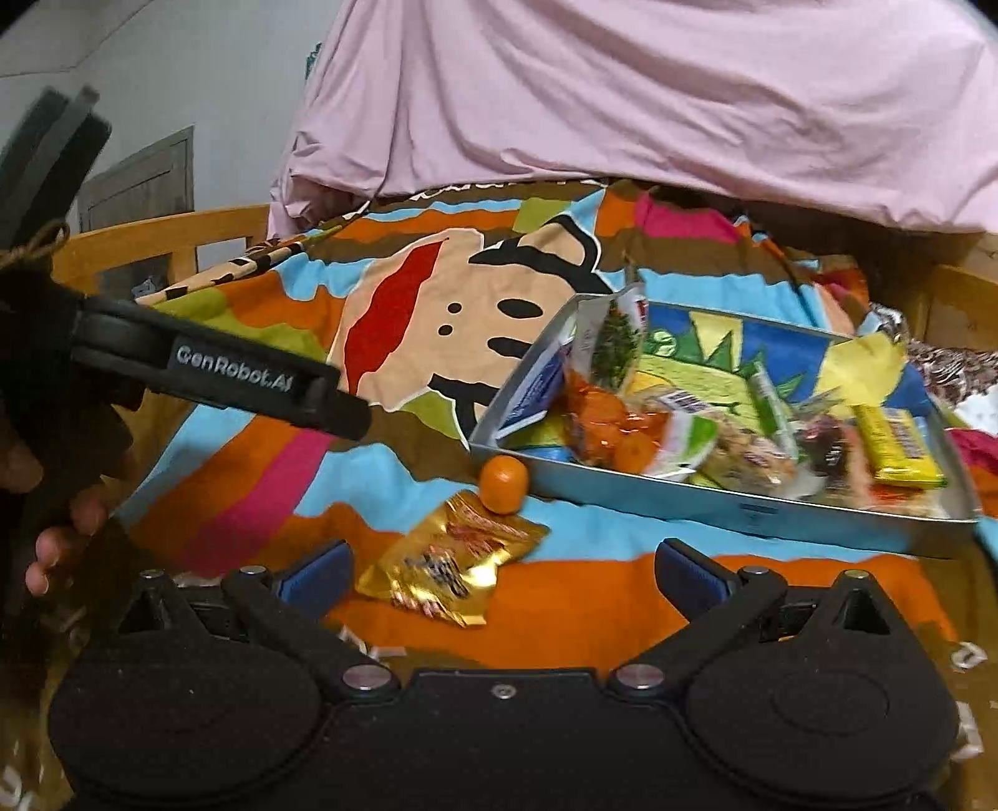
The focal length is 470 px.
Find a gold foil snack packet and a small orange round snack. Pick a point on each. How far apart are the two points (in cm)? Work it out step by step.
Gold foil snack packet: pixel (453, 562), depth ≈ 22.1 cm
Small orange round snack: pixel (504, 484), depth ≈ 26.5 cm
Gap across the image ≈ 4.2 cm
Depth gap = 26.5 - 22.1 = 4.4 cm
Distance = √(gap across the image² + depth gap²) = √(4.2² + 4.4²) = 6.1 cm
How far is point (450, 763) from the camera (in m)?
0.041
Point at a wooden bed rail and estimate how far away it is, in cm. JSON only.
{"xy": [163, 241], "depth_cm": 48.6}
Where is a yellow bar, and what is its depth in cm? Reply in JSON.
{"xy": [892, 446], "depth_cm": 23.3}
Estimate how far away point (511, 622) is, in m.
0.195
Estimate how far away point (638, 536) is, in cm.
24.8
